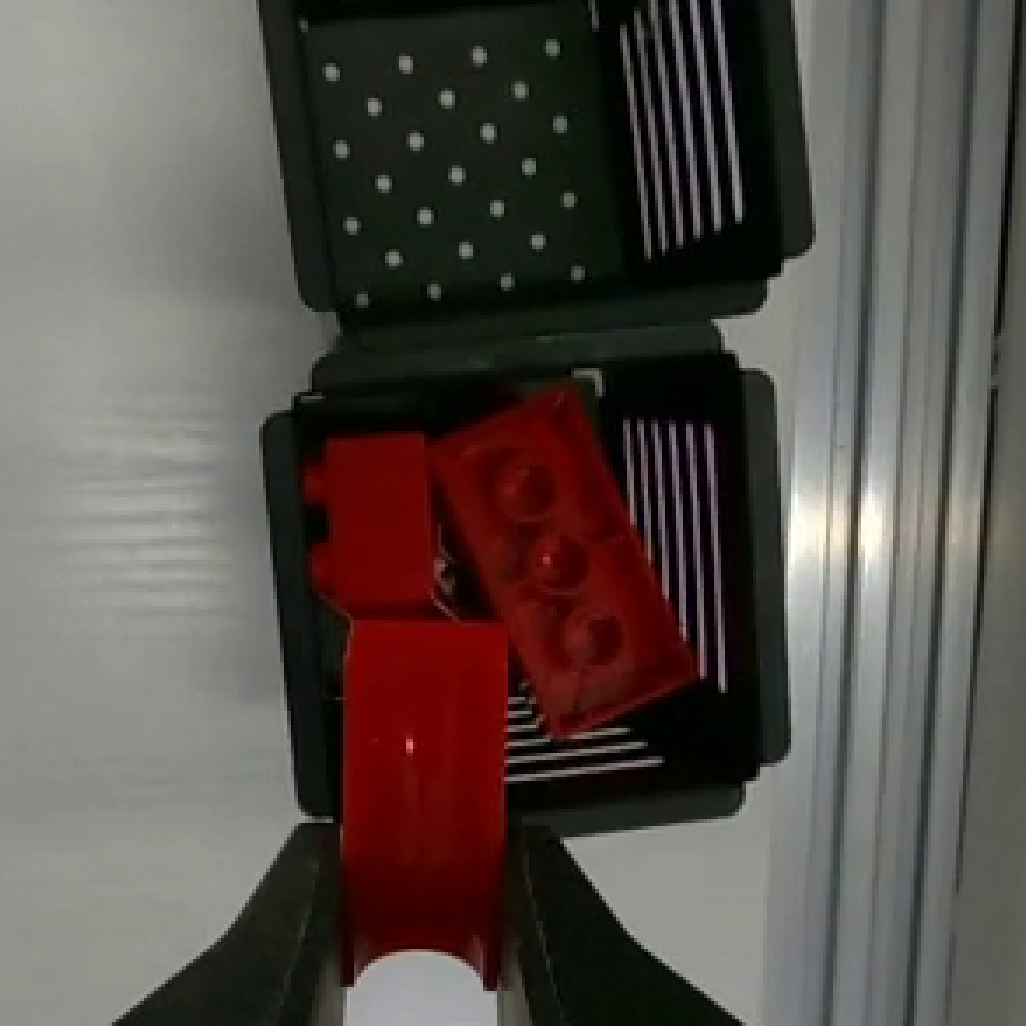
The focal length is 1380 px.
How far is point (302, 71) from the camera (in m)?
0.217
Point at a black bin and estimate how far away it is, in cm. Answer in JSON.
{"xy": [530, 29], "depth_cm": 31.7}
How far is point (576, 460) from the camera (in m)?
0.272
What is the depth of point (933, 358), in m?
0.360
